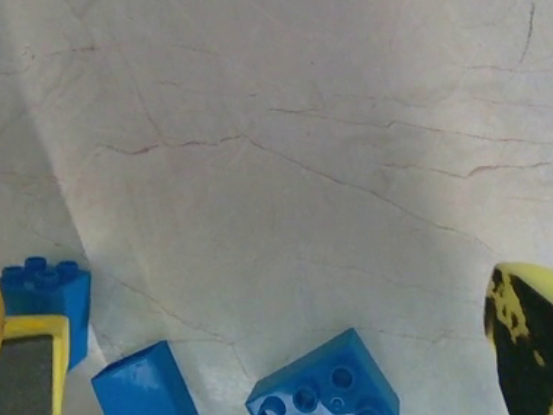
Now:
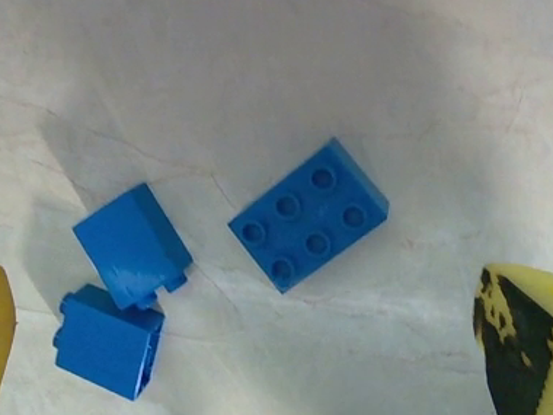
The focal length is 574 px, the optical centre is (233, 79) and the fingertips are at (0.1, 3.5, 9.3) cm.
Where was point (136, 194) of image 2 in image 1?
[155, 352]
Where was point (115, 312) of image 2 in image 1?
out of view
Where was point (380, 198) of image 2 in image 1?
[392, 397]
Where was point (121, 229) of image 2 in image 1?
[139, 389]
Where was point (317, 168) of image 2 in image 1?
[338, 366]
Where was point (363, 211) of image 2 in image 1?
[375, 414]
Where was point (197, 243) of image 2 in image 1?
[208, 409]
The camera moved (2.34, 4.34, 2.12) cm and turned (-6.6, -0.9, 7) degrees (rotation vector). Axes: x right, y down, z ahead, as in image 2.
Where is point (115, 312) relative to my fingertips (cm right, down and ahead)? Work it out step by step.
Match in image 1: out of view, so can't triangulate
Depth ≈ 23.1 cm
Right of the camera = (x - centre x) · depth / focal length = (115 - 233) · 23.1 / 574 = -4.7 cm
Down from the camera = (y - centre y) · depth / focal length = (312 - 79) · 23.1 / 574 = 9.4 cm
Offset = (right, down, depth) - fingertips = (-4.7, 9.4, 23.1) - (0.1, 3.5, 9.3) = (-4.8, 5.9, 13.8) cm
Would the fingertips close on that exact spot? no
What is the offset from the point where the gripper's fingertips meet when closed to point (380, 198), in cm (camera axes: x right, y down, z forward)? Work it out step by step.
Match in image 1: (392, 397)
Lens distortion: small
Without the rotation = (392, 397) rotated by (6.6, 0.9, -7) degrees = (425, 296)
Shift in y = 296 - 198 = 98 px
Pixels from centre = 296 - 79 = 217 px
Depth = (focal length · move down - pixels from centre · move ahead) / shift = (574 · 4.34 - 217 · 2.12) / 98 = (2491.16 - 460.04) / 98 = 2031.12 / 98 = 20.7 cm
Right of the camera = (x - centre x) · depth / focal length = (380 - 233) · 20.7 / 574 = 5.3 cm
Down from the camera = (y - centre y) · depth / focal length = (198 - 79) · 20.7 / 574 = 4.3 cm
Offset = (right, down, depth) - fingertips = (5.3, 4.3, 20.7) - (0.1, 3.5, 9.3) = (5.2, 0.8, 11.4) cm
Would the fingertips close on that exact spot? no
